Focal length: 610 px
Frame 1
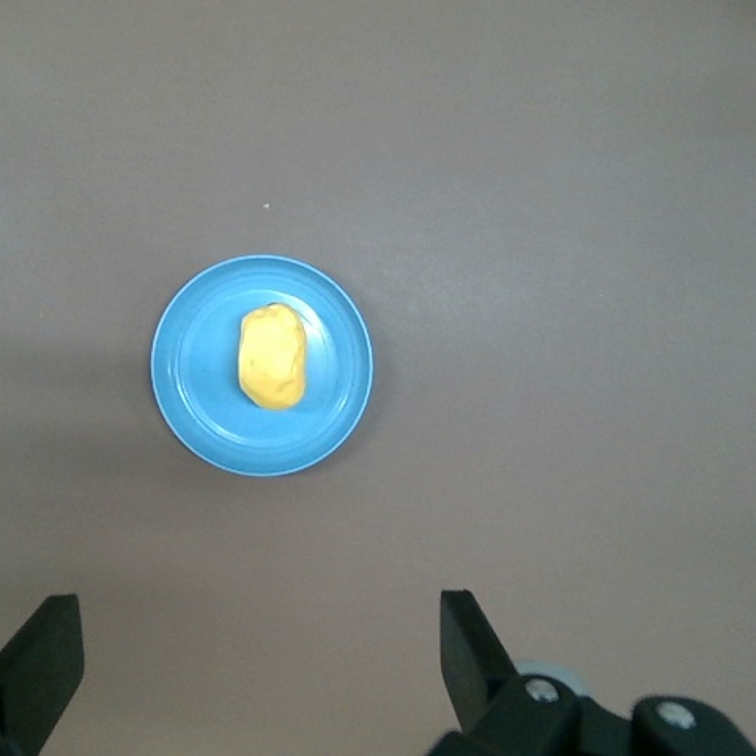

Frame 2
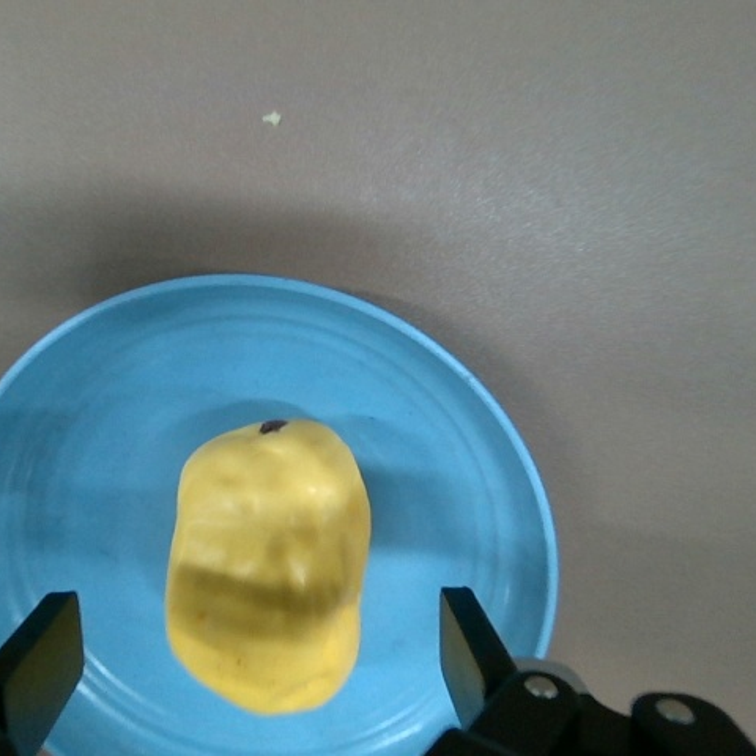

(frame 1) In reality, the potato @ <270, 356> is 57 millimeters wide.
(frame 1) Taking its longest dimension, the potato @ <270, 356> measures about 90 millimeters.
